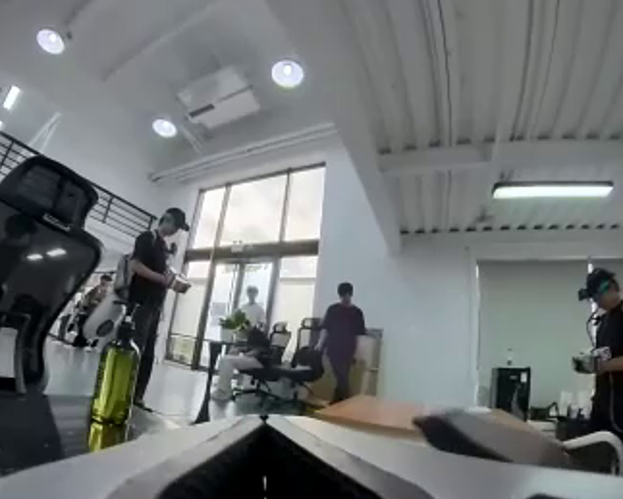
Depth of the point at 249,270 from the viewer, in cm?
The point at 249,270 sits about 528.2 cm away.
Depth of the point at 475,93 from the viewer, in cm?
The point at 475,93 sits about 232.0 cm away.
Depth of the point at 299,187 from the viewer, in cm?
The point at 299,187 sits about 560.8 cm away.
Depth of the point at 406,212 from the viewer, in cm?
The point at 406,212 sits about 429.0 cm away.
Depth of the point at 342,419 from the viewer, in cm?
The point at 342,419 sits about 118.1 cm away.
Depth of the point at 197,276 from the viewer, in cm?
The point at 197,276 sits about 565.5 cm away.
